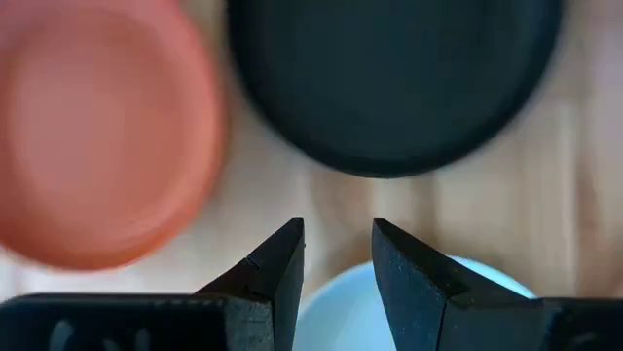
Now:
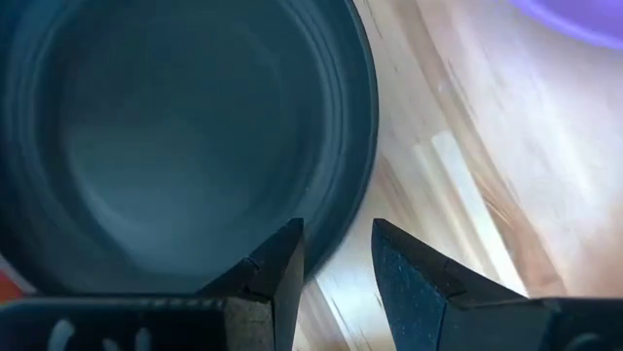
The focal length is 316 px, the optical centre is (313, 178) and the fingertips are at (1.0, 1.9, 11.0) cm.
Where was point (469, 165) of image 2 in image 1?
[576, 140]
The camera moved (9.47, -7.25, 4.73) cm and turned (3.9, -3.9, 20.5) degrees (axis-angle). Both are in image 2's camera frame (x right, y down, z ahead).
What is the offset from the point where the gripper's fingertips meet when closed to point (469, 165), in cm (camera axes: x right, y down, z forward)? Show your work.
In image 1: (576, 140)
Lens distortion: small
Without the rotation = (576, 140) rotated by (-3.9, 3.9, -20.5) degrees = (581, 62)
Disparity in x = 581 - 469 = 112 px
Pixels from centre = 581 - 313 = 268 px
Depth = (focal length * move right - pixels from centre * move ahead) / disparity = (316 * 9.47 - 268 * 4.73) / 112 = (2992.52 - 1267.64) / 112 = 1724.88 / 112 = 15.4 cm
Right of the camera = (x - centre x) * depth / focal length = (469 - 313) * 15.4 / 316 = 7.6 cm
Down from the camera = (y - centre y) * depth / focal length = (165 - 178) * 15.4 / 316 = -0.6 cm
From the fingertips = (right, down, depth) - fingertips = (7.6, -0.6, 15.4) - (1.0, 1.9, 11.0) = (6.6, -2.5, 4.4) cm
Would closing now pinch that exact spot? no
